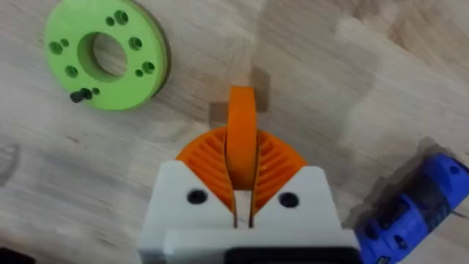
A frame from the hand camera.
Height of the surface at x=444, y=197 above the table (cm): 3
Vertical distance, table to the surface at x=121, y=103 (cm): 2
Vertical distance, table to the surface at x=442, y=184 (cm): 3
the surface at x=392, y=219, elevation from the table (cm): 3
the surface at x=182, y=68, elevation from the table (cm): 0
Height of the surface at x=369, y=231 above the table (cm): 3
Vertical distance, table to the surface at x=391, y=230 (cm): 4
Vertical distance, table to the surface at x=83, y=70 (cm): 2
